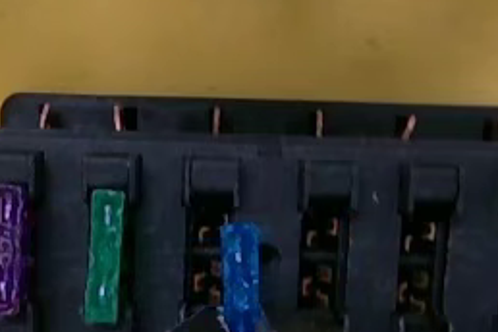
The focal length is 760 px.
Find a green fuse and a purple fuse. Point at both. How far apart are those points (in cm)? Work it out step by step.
Green fuse: pixel (105, 257), depth: about 11.4 cm
Purple fuse: pixel (10, 246), depth: about 11.5 cm
Difference across the image: about 1.5 cm
Depth difference = 11.5 - 11.4 = 0.1 cm
Distance = sqrt(difference across the image^2 + depth difference^2) = sqrt(1.5^2 + 0.1^2) = 1.5 cm
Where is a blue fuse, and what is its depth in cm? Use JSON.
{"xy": [242, 271], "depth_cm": 10.6}
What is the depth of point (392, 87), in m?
0.13
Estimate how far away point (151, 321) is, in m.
0.12
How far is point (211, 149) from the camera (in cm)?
11.5
